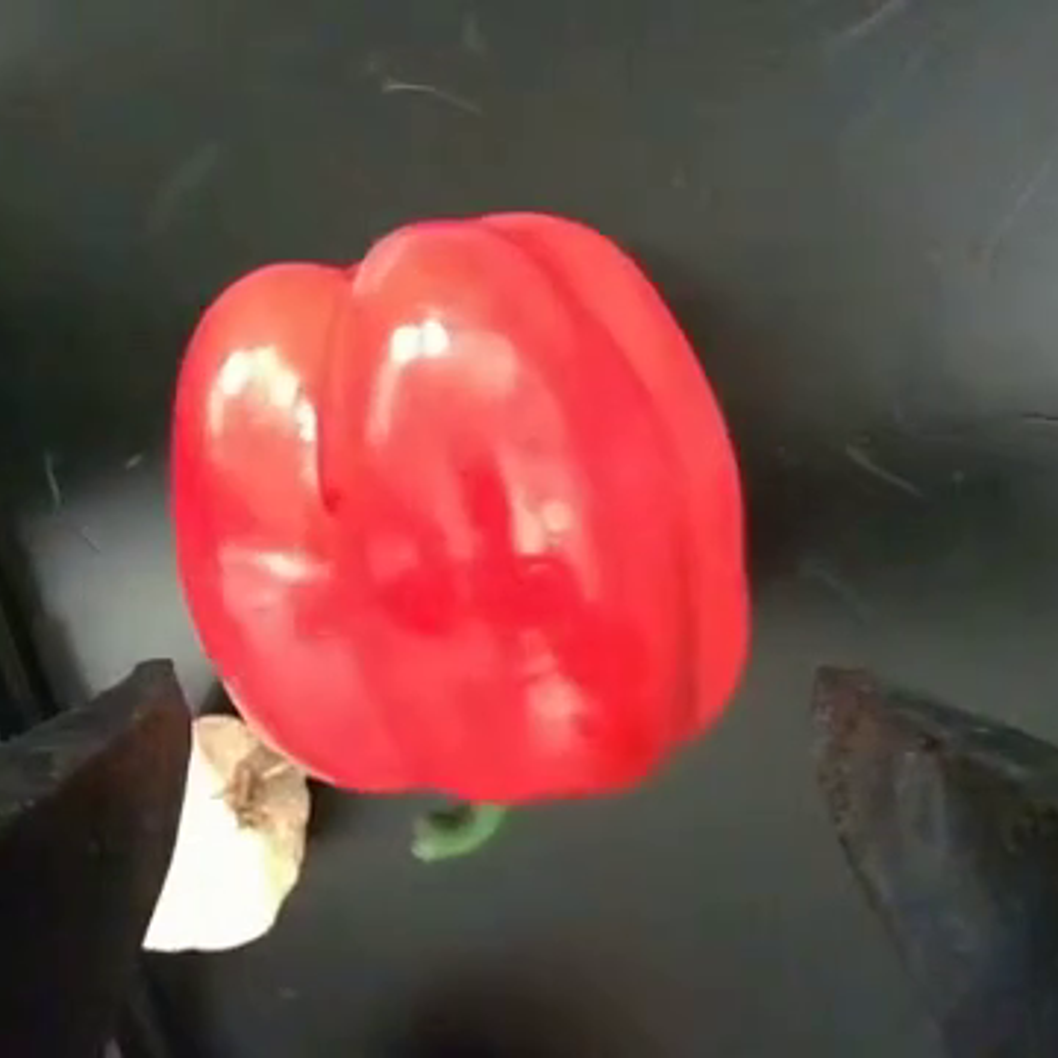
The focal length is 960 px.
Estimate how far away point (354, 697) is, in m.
0.12
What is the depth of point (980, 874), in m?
0.08
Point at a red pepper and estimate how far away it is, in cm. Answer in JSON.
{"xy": [454, 471], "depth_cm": 10.7}
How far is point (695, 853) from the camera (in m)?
0.18
